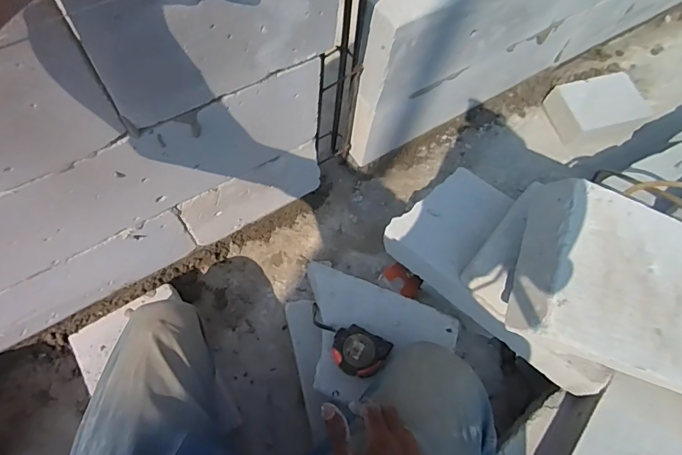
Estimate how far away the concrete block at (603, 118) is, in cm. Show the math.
Edges: (552, 128), (641, 94)
Physical span ≈ 23.6 cm
Span in the image = √((641 - 552)² + (128 - 94)²) = 95 px
Focal length ≈ 430 px
Distance from the camera = focal length · physical span / span in the image = 430 · 23.6 / 95 = 106.8 cm
